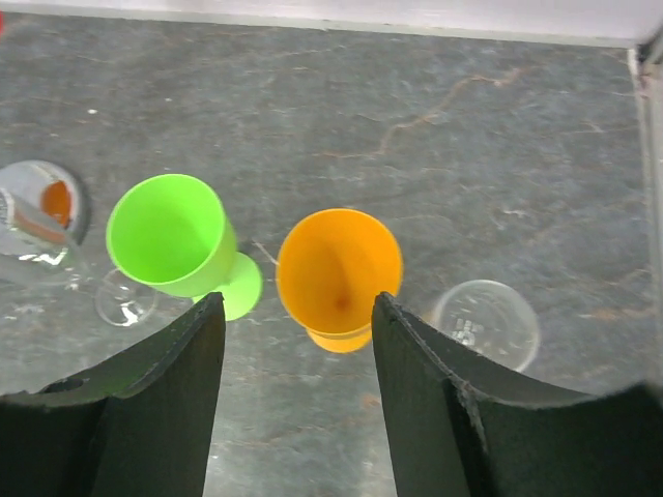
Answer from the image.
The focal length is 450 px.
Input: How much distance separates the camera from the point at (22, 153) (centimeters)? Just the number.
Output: 52.4
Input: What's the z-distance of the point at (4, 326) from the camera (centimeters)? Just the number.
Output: 45.4
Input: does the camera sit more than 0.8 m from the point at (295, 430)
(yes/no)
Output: no
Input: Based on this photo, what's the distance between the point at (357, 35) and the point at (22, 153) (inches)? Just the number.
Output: 17.3
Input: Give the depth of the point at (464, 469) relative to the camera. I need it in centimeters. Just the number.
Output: 6.6
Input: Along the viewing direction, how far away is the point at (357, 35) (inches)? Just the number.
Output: 22.1
